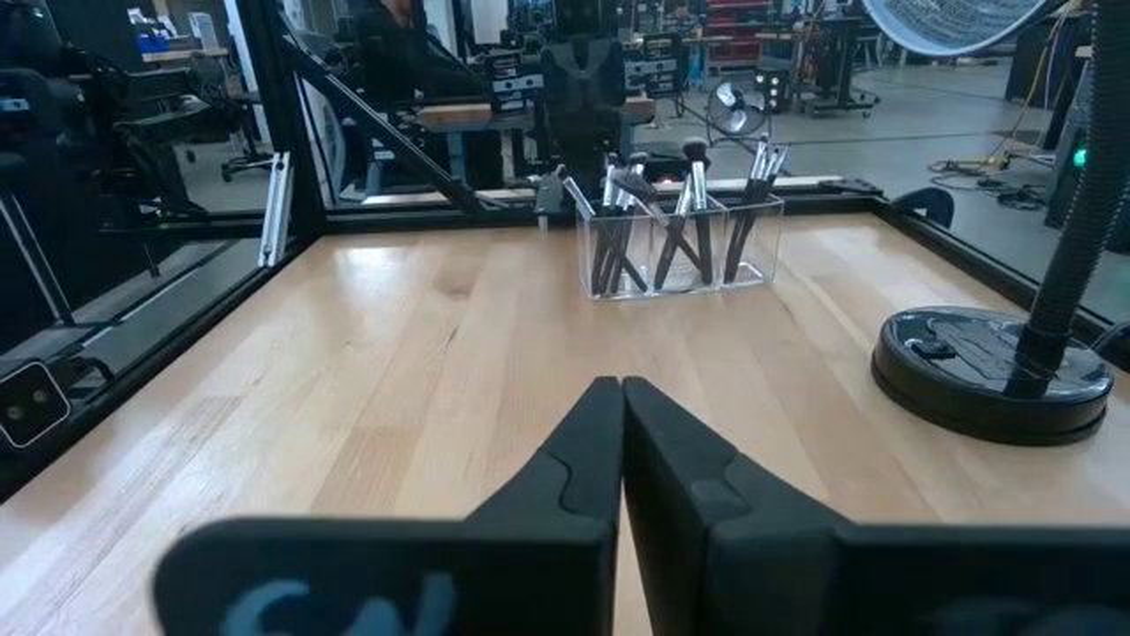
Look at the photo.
<question>How far into the scene is the organizer located at (661, 246), counting from the camera?</question>
<answer>roughly 0.536 meters</answer>
<question>is the organizer located at (661, 246) thinner than 0.2 meters across
Reply YES or NO.</question>
<answer>YES</answer>
